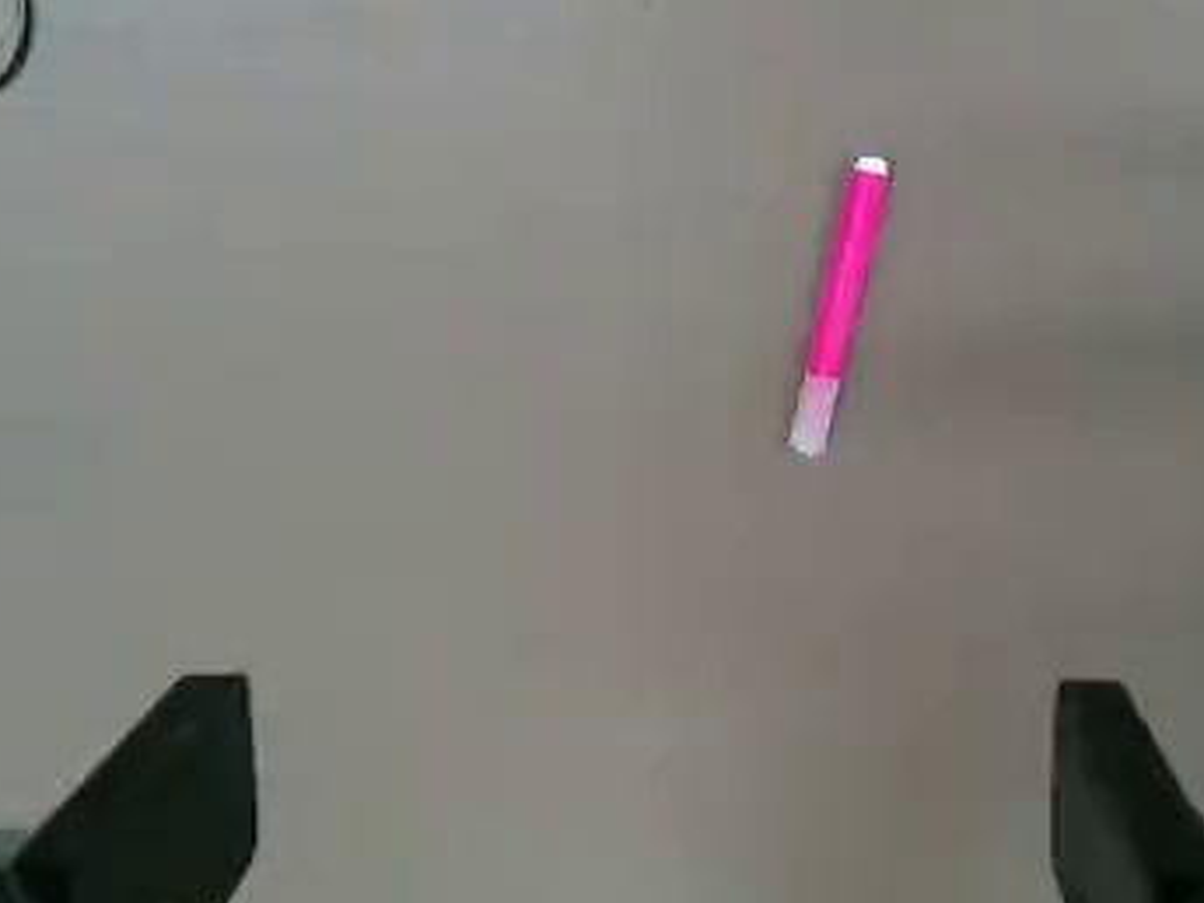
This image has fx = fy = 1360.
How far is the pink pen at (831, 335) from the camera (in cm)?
59.5
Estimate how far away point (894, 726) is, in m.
0.623
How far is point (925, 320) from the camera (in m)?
0.592
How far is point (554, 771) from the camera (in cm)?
62.9
